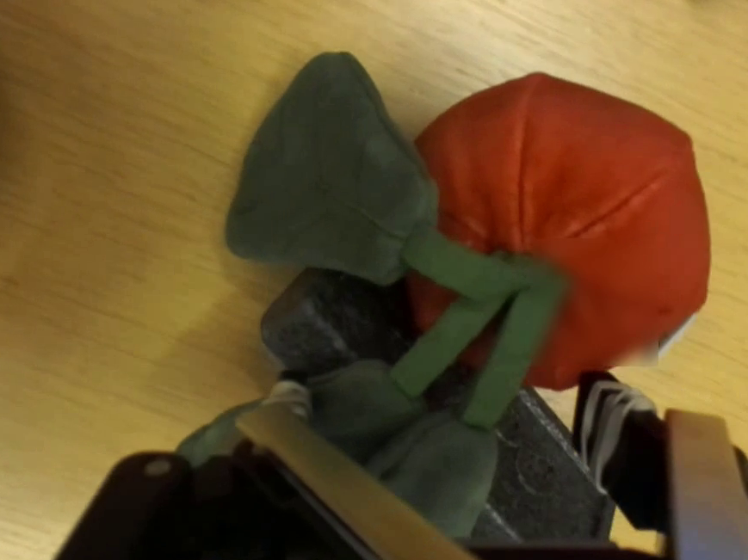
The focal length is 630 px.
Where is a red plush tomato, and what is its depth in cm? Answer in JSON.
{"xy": [576, 189], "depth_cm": 13.3}
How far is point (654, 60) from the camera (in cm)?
20.5
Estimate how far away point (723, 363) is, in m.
0.23
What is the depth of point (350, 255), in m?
0.15
